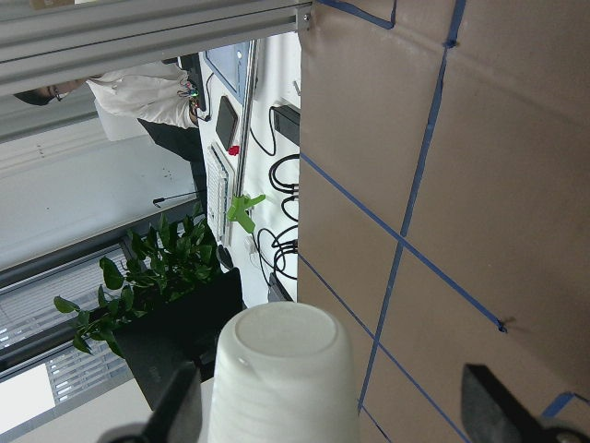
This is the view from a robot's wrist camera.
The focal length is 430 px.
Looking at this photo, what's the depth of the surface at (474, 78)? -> 15.0 in
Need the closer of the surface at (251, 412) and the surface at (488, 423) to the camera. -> the surface at (488, 423)
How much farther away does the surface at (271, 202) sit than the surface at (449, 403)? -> 17.9 in
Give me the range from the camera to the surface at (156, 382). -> 44.5 in
